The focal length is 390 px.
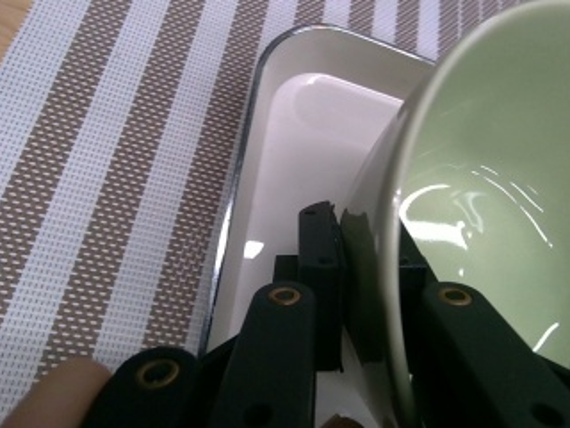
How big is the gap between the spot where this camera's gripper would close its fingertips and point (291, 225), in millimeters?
23

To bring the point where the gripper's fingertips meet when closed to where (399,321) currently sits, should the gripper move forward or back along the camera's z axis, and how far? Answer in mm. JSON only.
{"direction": "back", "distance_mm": 45}

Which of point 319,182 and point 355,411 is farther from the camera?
point 319,182

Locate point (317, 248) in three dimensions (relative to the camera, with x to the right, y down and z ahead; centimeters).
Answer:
(0.7, 0.8, 8.5)

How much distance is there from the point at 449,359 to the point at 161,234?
0.289ft

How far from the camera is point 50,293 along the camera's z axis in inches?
4.20

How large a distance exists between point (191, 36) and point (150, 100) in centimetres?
3.0

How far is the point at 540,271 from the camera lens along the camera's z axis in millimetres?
154

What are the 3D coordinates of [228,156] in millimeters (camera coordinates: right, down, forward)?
(-18, -19, 131)

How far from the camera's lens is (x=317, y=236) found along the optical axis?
89 millimetres

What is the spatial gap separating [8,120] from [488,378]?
135mm

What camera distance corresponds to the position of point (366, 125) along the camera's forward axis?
0.15m

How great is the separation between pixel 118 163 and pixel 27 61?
0.04m

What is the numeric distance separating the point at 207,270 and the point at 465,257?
97 millimetres

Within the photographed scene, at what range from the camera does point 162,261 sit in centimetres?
11.6

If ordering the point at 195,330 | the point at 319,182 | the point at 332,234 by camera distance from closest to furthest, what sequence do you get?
the point at 332,234, the point at 195,330, the point at 319,182

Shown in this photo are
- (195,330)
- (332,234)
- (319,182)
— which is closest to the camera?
(332,234)

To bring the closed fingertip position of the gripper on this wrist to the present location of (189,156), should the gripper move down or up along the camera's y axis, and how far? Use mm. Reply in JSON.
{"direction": "up", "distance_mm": 26}

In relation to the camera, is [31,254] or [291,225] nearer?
[31,254]

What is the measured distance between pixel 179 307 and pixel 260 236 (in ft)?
0.11

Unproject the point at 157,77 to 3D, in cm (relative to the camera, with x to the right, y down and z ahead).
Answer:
(-4.2, -4.5, 13.2)

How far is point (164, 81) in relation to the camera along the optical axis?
0.13m

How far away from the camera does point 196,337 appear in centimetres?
11.3

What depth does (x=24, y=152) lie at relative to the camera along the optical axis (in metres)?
0.12

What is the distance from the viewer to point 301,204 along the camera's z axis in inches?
5.21

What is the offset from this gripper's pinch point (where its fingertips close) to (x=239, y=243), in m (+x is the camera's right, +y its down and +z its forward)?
(-0.031, 0.001, 0.007)

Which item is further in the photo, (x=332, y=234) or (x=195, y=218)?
(x=195, y=218)
